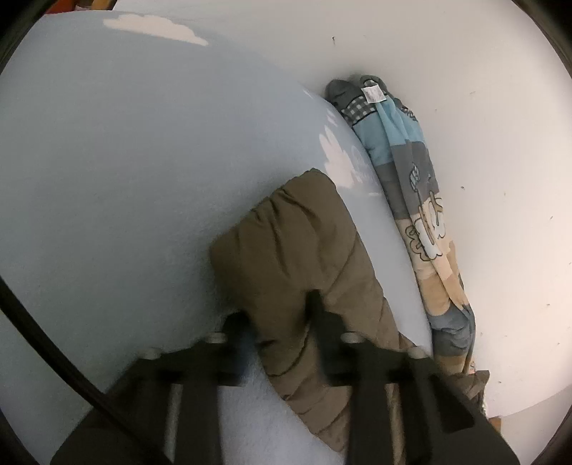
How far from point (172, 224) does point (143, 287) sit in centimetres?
3.5

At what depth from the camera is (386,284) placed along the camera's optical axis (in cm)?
29.2

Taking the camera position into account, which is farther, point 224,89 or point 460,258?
point 460,258

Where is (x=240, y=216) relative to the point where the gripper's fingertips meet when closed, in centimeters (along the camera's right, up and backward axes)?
(-2.7, 4.9, -0.2)

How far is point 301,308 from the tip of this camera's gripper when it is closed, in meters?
0.020

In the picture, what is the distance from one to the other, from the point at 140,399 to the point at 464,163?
3.646ft

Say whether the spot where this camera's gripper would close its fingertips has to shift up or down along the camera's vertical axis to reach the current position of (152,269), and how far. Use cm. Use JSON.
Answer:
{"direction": "up", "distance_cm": 2.2}

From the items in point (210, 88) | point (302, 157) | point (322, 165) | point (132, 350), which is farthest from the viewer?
point (322, 165)

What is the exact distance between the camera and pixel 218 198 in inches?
4.90

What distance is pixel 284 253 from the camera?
11.7cm

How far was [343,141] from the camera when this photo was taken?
14.44 inches

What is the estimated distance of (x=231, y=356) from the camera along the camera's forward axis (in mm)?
71

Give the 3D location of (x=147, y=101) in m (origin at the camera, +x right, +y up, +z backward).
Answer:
(-0.086, 0.086, -0.098)

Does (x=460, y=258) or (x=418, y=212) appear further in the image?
(x=460, y=258)

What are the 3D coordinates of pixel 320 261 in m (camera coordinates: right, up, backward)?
(0.020, -0.013, -0.124)

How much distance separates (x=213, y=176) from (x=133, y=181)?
51 mm

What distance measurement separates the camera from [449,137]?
0.693m

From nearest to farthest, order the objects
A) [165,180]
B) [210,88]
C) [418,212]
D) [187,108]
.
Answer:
[165,180] < [187,108] < [210,88] < [418,212]

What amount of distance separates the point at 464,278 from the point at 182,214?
1117mm

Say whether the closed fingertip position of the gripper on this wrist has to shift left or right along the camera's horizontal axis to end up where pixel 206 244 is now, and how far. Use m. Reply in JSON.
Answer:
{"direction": "left", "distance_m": 0.040}

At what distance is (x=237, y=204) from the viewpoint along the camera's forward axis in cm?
13.5

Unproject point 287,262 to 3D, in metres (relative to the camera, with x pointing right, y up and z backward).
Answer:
(0.001, -0.012, -0.116)

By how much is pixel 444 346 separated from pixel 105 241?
74.0cm

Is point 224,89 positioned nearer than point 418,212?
Yes

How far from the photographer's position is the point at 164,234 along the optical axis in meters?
0.094

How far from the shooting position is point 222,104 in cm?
15.0
